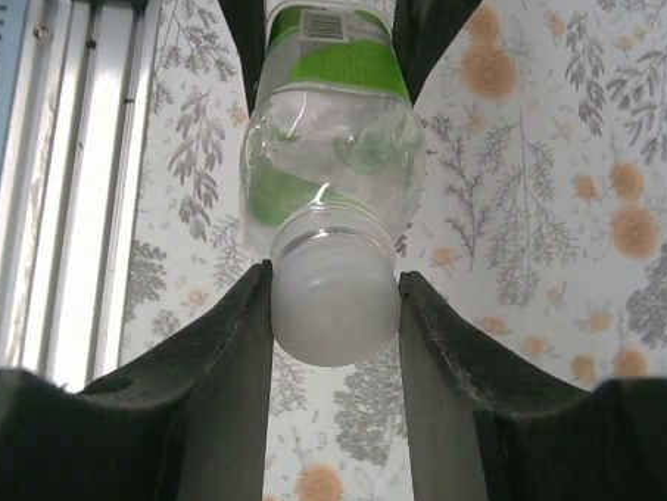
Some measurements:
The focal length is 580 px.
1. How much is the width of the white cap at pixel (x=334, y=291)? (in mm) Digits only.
30
